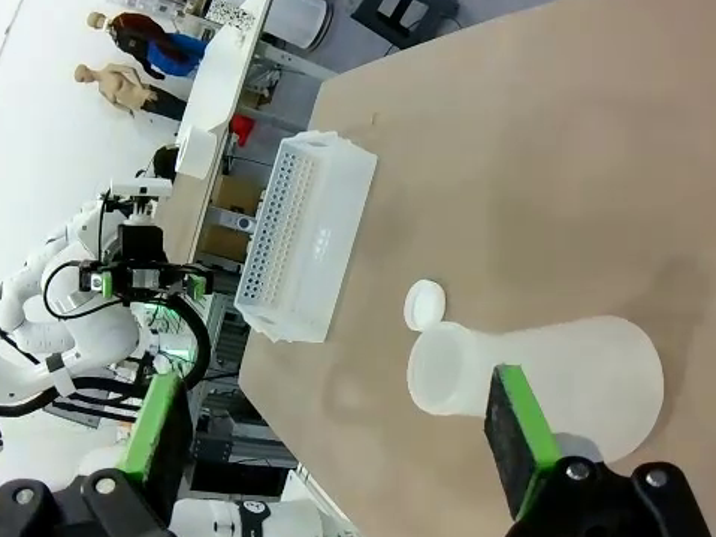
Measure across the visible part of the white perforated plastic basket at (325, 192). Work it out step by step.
True size: about 28.3 cm
Edges: (273, 340), (333, 133)
Apparent size = sqrt((333 - 273)^2 + (340 - 133)^2) = 216 px
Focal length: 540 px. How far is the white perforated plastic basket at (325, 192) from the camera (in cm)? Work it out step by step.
Distance = focal length * true size / apparent size = 540 * 28.3 / 216 = 70.8 cm
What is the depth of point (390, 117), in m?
0.721
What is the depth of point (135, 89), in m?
3.778
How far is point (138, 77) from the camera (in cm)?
383.1
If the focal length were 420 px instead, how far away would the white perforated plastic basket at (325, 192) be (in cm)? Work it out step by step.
Distance = focal length * true size / apparent size = 420 * 28.3 / 216 = 55.0 cm
